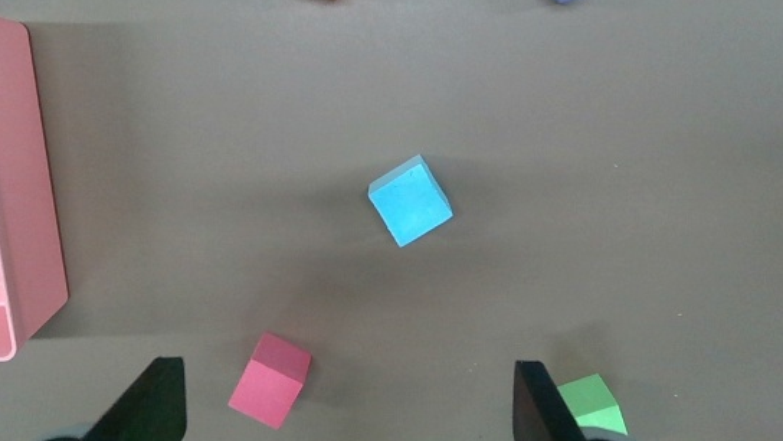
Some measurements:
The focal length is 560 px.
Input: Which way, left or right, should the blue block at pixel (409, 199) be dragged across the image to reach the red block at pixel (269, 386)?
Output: left
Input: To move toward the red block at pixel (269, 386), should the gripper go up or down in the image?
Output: down
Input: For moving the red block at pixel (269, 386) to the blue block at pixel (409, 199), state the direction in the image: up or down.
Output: up
